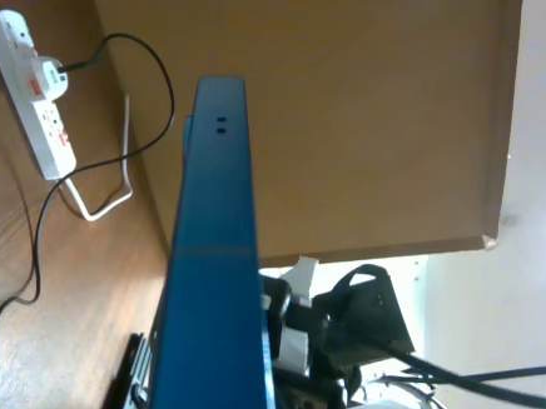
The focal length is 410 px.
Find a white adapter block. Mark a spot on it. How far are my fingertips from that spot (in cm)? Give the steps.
Where the fingertips would meet: at (225, 370), depth ≈ 9.5 cm
White adapter block: at (29, 70), depth ≈ 47.4 cm
Ahead = object depth - fingertip depth = 47.4 - 9.5 = 37.9 cm
Right of the fingertips ≈ -23.3 cm
Down from the fingertips ≈ -21.7 cm
Straight-line distance = sqrt(ahead^2 + right^2 + down^2) = sqrt(37.9^2 + (-23.3)^2 + (-21.7)^2) = 49.5 cm
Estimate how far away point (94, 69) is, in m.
0.758
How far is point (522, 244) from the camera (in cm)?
270.4
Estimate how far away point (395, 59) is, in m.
0.808
